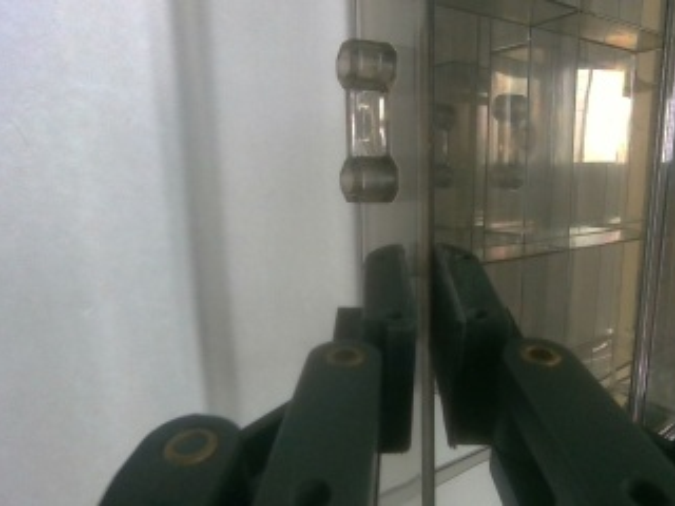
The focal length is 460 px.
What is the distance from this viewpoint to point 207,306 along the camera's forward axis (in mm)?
172

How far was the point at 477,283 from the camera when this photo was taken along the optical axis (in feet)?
0.282

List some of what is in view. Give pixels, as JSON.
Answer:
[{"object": "box lid", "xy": [412, 154]}, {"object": "clear latch", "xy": [368, 119]}]

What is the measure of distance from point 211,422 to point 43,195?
11.4 centimetres

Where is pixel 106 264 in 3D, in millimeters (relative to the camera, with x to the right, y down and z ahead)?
(-74, 4, 153)

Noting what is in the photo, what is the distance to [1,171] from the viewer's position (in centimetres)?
13.8

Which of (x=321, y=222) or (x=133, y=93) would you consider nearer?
(x=133, y=93)

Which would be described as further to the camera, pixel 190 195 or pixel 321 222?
pixel 321 222

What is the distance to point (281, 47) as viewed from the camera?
0.569 feet

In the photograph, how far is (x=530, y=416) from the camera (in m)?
0.059

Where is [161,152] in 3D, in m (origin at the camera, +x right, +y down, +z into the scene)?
(-0.058, -0.033, 0.158)

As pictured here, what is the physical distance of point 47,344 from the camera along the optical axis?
0.148 m

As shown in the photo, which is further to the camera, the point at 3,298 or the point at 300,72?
the point at 300,72

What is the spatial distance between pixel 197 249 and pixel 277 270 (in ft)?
0.106

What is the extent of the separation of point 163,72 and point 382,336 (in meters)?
0.125

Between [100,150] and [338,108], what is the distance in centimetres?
8.9

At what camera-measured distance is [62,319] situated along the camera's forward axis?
149mm

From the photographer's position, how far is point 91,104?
0.146 m
